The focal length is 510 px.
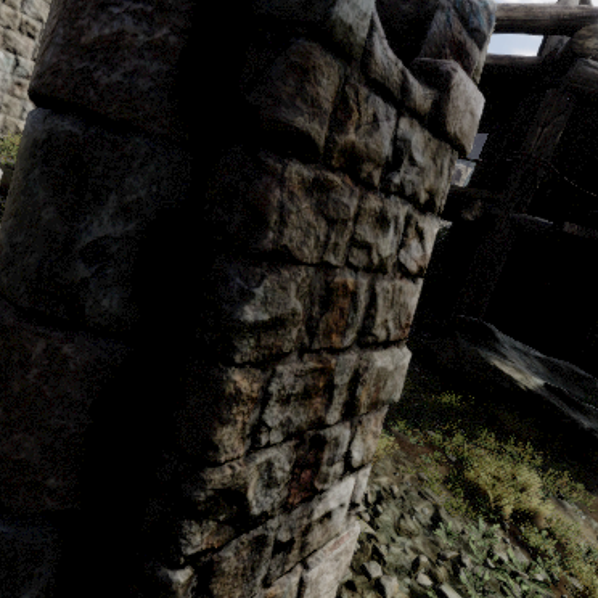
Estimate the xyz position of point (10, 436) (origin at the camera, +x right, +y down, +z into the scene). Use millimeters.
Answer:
(-841, 400, 1701)

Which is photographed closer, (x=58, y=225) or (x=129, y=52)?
(x=129, y=52)

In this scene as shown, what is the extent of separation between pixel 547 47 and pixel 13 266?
1359 centimetres

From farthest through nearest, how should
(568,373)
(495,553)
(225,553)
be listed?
(568,373)
(495,553)
(225,553)

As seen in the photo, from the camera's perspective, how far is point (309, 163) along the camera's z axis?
1.57 m

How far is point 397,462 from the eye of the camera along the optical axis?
4.48 m

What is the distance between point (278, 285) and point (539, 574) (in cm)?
342

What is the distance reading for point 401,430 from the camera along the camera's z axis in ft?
16.2

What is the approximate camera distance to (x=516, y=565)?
3687mm

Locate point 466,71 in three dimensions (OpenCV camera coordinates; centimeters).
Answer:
(80, -107, 226)

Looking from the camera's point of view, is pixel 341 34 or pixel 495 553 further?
pixel 495 553

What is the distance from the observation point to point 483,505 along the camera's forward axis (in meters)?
4.19

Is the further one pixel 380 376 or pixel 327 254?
pixel 380 376

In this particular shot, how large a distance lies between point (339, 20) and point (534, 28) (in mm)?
7064

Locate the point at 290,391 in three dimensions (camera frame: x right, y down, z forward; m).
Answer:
(-0.01, 0.32, 1.89)

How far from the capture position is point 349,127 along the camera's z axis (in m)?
1.67

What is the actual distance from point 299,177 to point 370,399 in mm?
1216

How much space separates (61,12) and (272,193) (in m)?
0.85

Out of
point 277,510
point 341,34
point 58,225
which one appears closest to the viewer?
point 341,34

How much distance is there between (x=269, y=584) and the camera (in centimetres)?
222

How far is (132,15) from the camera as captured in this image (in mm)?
1491

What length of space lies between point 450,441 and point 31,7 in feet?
38.1

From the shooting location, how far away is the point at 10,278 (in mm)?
1702
